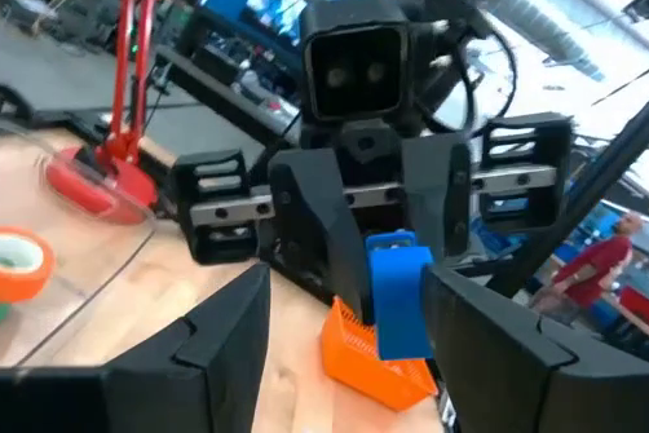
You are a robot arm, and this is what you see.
Which of the image's two halves, left or right, should you print if you want the orange tape roll out of the print?
A) left
B) right
B)
If the camera had to dodge the orange tape roll, which way should it dodge, right or left?
A) right
B) left
A)
